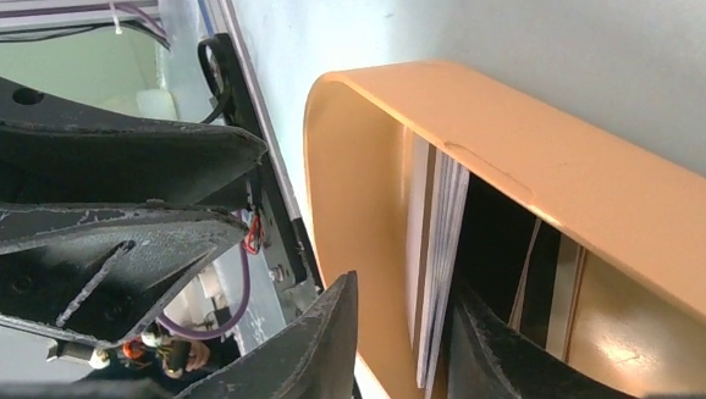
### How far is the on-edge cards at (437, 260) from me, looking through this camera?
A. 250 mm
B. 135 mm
B

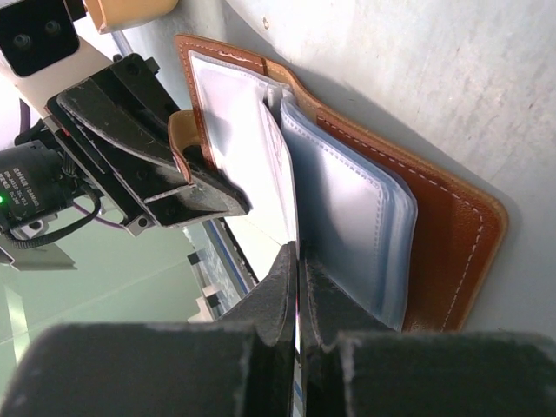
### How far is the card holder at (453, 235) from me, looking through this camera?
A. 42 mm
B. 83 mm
B

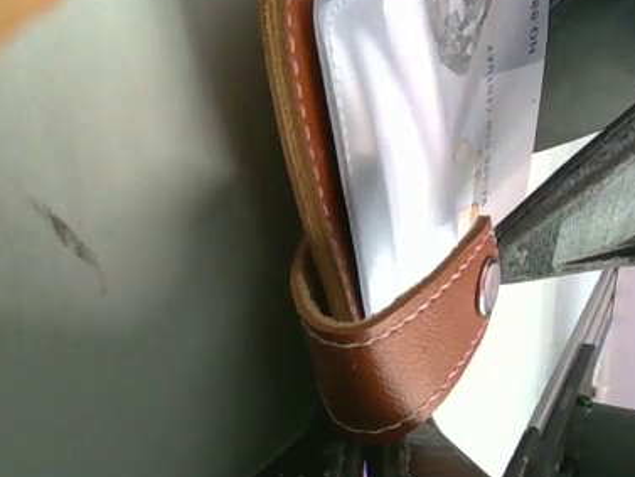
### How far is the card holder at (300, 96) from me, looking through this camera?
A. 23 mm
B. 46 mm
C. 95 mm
C

